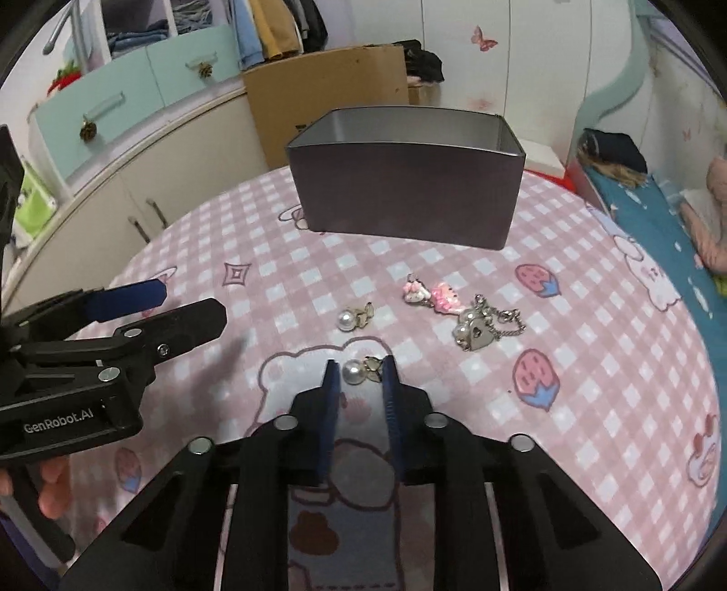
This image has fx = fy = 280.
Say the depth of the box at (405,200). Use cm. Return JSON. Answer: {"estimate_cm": 16.2}
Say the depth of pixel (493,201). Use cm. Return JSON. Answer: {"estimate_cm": 14.3}
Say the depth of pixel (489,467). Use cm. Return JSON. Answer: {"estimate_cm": 6.2}
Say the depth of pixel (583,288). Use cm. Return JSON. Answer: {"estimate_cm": 14.1}
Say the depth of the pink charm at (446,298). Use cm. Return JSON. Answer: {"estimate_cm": 14.3}
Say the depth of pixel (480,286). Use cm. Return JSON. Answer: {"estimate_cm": 15.3}
